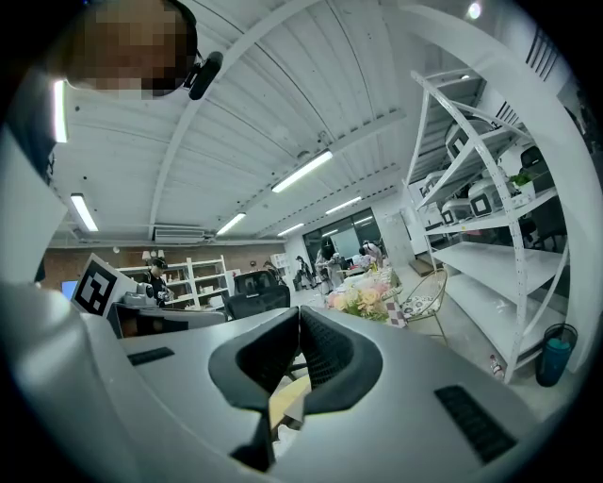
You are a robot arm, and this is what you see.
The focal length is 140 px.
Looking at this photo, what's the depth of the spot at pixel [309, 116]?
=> ~158.8cm
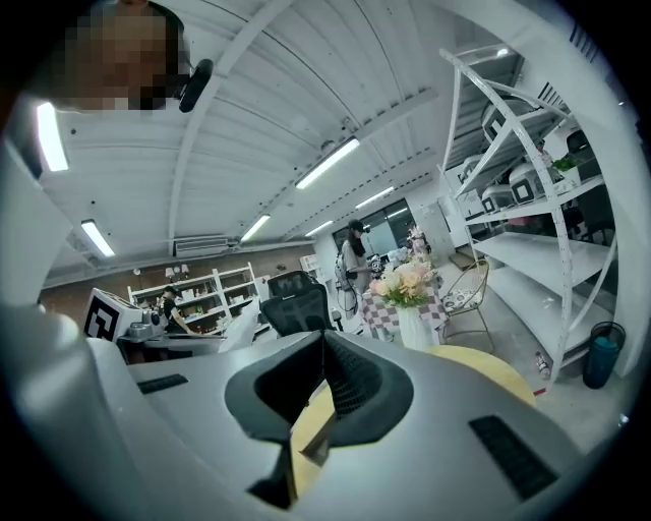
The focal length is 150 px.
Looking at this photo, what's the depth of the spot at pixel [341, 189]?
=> ~384.2cm
